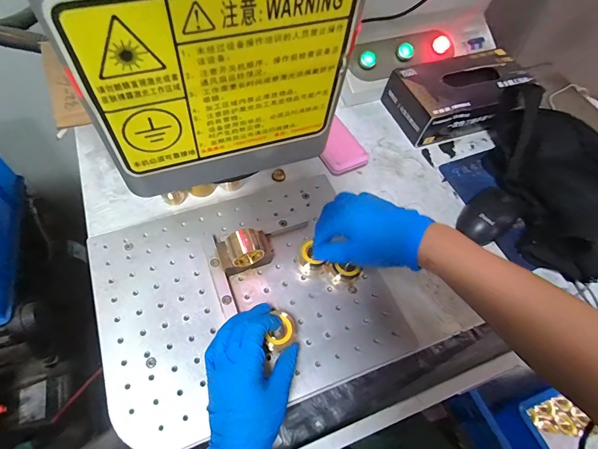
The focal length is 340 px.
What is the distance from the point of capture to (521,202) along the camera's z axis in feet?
1.70

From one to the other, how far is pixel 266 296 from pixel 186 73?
34.1 centimetres

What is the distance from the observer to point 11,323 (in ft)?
1.79

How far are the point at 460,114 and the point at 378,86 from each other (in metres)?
0.14

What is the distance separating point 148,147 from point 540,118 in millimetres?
571

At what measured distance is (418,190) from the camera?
21.36 inches

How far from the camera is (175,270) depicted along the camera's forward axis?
0.42m

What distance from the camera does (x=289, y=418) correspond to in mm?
412

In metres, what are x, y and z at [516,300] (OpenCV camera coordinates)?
(0.184, 0.065, 0.309)

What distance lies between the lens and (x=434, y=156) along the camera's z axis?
579mm

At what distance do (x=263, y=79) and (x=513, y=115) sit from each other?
0.54 metres

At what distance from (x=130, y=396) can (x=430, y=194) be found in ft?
1.57

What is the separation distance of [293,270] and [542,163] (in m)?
0.40

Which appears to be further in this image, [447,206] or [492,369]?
[447,206]

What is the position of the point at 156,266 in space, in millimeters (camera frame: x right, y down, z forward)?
(-180, 53, 422)

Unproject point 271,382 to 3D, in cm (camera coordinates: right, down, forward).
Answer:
(-2.7, 14.8, 32.2)

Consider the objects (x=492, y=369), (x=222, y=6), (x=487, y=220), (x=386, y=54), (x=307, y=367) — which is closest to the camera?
(x=222, y=6)

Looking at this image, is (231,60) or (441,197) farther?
(441,197)

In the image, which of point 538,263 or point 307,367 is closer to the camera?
point 307,367

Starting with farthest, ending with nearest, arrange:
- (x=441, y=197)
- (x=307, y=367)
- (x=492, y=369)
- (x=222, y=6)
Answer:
(x=441, y=197) → (x=492, y=369) → (x=307, y=367) → (x=222, y=6)

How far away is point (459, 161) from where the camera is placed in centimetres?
57.6

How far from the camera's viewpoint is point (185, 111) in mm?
120

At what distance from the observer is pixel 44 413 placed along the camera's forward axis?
69.3cm
